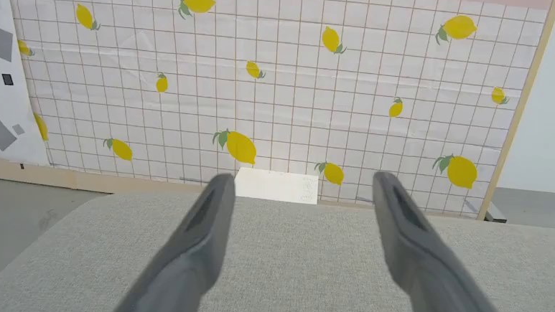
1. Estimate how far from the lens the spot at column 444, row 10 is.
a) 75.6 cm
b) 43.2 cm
a
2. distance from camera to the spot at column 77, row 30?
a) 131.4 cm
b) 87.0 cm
b
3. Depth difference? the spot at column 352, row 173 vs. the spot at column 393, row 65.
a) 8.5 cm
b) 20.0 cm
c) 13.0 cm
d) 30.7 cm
c
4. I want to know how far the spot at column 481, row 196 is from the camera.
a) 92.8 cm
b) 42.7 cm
a
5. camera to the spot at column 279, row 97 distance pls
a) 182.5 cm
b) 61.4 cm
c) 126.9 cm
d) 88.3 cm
d
